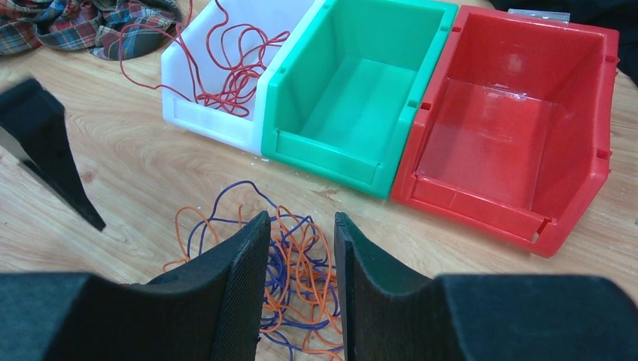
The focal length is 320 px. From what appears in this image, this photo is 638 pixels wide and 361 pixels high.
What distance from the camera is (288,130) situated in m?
0.307

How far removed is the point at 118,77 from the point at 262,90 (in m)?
0.268

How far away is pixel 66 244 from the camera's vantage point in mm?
312

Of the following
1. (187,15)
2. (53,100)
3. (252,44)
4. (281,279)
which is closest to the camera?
(53,100)

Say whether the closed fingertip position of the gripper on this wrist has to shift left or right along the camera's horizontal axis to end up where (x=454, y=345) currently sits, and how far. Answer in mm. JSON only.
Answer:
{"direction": "right", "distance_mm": 20}

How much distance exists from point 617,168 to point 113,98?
0.537 metres

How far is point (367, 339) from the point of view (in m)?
0.063

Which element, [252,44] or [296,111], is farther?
[252,44]

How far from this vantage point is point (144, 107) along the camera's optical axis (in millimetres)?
388

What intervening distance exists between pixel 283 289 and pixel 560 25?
0.309 metres

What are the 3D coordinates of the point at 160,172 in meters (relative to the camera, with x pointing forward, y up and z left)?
(0.338, 0.007, 0.163)

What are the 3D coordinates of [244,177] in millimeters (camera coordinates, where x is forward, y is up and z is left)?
(321, 1, 71)

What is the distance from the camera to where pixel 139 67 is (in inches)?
16.74

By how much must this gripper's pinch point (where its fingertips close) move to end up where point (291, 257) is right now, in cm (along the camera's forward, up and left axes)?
(12.5, -4.7, 1.5)

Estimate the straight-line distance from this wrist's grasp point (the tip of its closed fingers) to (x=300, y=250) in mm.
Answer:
130

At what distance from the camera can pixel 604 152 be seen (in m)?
0.203

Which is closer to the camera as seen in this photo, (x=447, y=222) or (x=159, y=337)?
(x=159, y=337)

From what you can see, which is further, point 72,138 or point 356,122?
point 72,138

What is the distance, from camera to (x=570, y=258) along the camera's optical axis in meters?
0.247

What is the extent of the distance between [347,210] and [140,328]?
25.1 centimetres

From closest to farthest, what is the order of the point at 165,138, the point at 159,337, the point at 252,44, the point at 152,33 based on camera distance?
the point at 159,337 < the point at 165,138 < the point at 252,44 < the point at 152,33

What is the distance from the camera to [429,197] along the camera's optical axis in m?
0.245

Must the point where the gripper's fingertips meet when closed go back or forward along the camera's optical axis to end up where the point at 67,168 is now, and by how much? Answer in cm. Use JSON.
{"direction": "forward", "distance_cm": 2.6}

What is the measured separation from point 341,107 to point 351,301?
0.922 ft

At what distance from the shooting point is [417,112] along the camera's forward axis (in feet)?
0.770

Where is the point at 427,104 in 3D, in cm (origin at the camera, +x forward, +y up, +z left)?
(23.8, 5.4, -8.2)

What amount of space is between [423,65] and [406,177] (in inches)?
3.63
